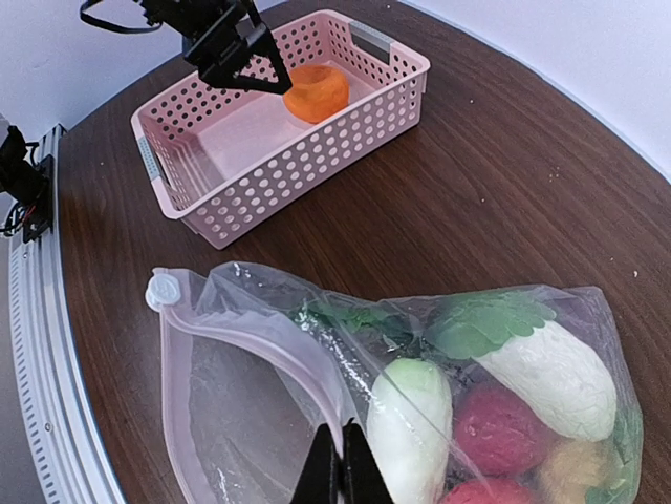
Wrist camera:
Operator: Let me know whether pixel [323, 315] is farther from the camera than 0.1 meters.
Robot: yes
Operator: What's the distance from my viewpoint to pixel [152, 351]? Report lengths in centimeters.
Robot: 30.9 centimeters
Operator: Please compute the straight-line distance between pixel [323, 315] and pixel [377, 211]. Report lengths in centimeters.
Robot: 11.5 centimeters
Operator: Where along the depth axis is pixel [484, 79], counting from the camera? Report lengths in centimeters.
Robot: 42.0 centimeters
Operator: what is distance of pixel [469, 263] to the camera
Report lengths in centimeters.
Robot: 30.7 centimeters
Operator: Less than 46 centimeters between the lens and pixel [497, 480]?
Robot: yes
